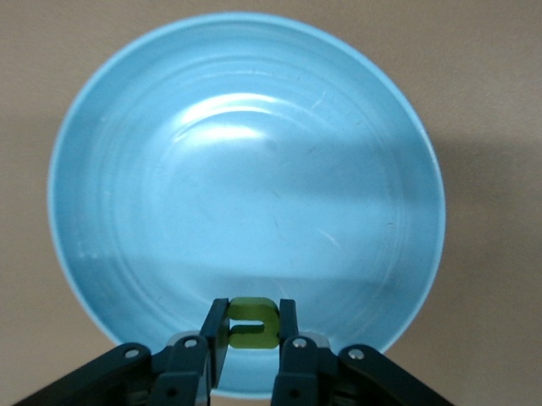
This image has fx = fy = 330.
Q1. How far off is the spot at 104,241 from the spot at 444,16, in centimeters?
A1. 21.4 cm

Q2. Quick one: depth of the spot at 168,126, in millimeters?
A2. 175 mm

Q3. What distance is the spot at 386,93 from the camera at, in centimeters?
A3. 14.3 cm

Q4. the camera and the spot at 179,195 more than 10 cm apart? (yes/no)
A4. yes

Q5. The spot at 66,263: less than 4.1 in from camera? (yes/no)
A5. no

